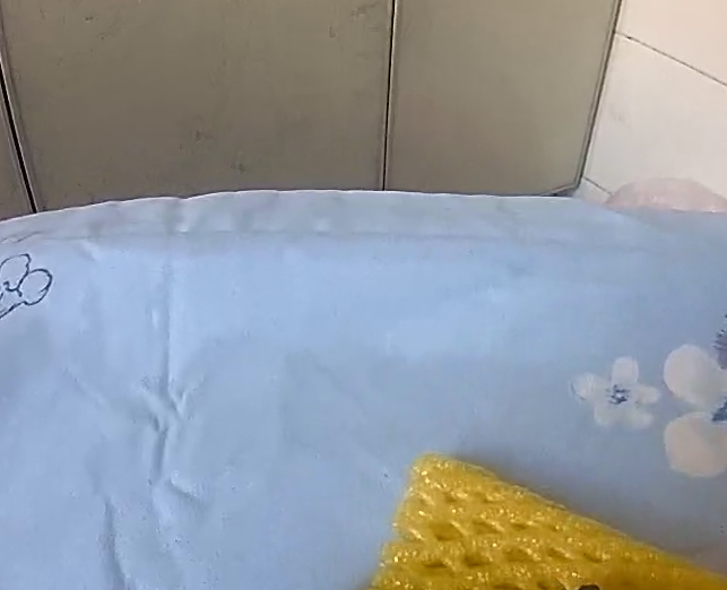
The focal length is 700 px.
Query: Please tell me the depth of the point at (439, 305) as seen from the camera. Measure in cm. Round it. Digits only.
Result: 19
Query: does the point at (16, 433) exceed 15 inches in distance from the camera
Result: Nope
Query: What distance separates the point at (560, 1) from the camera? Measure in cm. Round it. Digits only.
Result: 83
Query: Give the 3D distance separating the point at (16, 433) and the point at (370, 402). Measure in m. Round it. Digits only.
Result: 0.09
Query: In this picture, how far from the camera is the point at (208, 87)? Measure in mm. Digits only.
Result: 646
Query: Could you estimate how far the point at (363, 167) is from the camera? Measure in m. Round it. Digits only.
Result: 0.82
